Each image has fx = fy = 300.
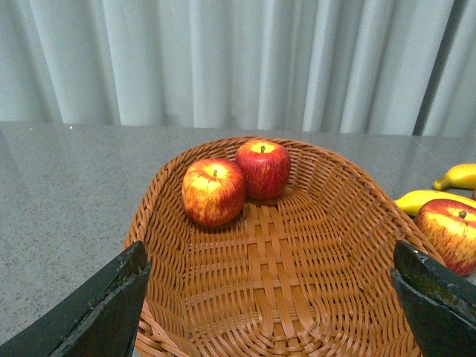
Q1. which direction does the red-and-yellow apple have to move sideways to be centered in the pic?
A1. Left

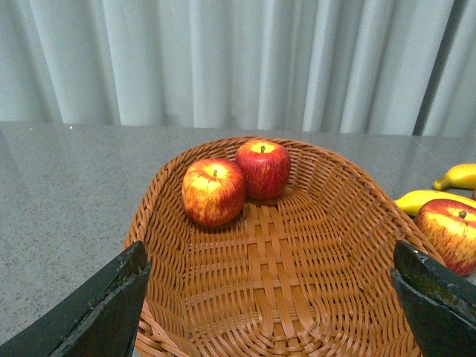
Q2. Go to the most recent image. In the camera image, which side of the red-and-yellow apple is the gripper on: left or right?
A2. Left

